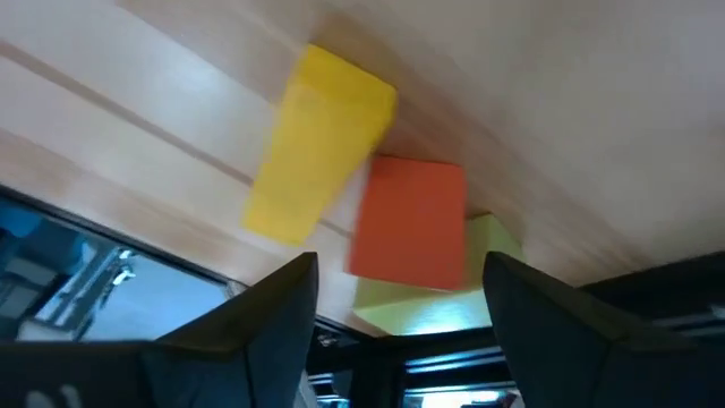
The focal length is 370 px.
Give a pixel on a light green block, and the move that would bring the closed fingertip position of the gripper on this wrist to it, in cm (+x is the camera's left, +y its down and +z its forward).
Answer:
(496,243), offset (-3.7, -0.5, 2.4)

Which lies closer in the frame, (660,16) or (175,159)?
(660,16)

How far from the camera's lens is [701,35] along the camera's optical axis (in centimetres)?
7.7

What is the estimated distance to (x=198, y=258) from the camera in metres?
0.220

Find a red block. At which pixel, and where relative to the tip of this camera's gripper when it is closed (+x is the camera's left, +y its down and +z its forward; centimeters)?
(410, 222), offset (-0.3, -1.4, 0.1)

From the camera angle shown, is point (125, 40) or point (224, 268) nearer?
point (125, 40)

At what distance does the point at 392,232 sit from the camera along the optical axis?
4.28 inches

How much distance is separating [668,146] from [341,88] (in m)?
0.091

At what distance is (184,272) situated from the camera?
0.217 m

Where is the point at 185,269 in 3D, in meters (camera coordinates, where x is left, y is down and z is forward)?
(0.106, 0.037, 0.216)

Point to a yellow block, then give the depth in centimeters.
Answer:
(320,143), 10.0 centimeters

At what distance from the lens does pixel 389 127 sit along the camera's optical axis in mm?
112

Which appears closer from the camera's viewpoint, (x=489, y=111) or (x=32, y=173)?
(x=489, y=111)

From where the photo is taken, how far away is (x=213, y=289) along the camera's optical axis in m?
0.229

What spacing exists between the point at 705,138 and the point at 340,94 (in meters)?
0.097

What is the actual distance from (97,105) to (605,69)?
0.155 meters

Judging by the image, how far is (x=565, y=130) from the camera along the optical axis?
10.2 centimetres

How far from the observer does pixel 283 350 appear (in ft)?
0.259

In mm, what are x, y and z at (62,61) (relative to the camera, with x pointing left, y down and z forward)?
(94, -45, 113)
